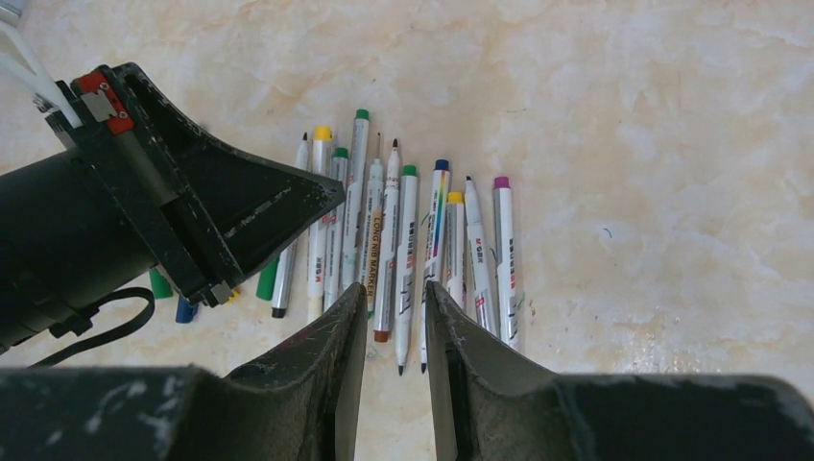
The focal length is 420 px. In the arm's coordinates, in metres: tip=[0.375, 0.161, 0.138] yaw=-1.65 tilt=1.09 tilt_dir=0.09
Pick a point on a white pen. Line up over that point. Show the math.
White pen: pixel (382, 311)
Spot straight below the gripper: (456, 301)
Offset right in the picture ≈ -0.046 m
Offset up in the picture ≈ -0.007 m
Picture right, in the arm's axes = (cos(yaw), sin(yaw)) = (cos(-1.65), sin(-1.65)) = (-0.079, -0.997)
Picture up, in the arm's axes = (-sin(yaw), cos(yaw)) = (0.997, -0.079)
Move = offset right × picture right + offset up × picture up = -0.046 × (-0.079, -0.997) + (-0.007) × (0.997, -0.079) = (-0.003, 0.046) m
Target = tip + move = (0.375, 0.161) + (-0.003, 0.046) = (0.372, 0.207) m
Length of the move = √((-0.003)² + 0.046²) = 0.046 m
Lined up before moving (within 0.02 m)? 0.046 ≥ 0.02, so no
